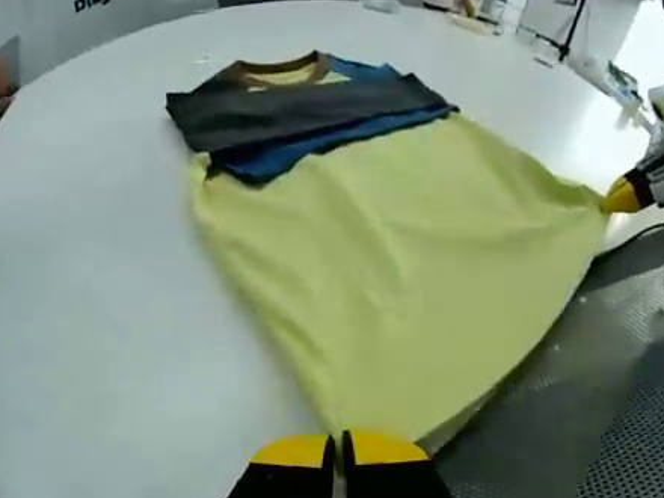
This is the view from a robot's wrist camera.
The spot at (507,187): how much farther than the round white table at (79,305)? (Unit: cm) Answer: approx. 10.4 cm
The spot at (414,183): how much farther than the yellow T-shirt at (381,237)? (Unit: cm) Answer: approx. 4.8 cm
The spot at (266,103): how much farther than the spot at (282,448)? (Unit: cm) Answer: approx. 22.4 cm
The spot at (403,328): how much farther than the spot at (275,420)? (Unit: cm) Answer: approx. 2.6 cm
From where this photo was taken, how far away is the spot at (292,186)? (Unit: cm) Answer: approx. 24.6 cm
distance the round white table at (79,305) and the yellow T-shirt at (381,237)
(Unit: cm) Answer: approx. 22.0 cm
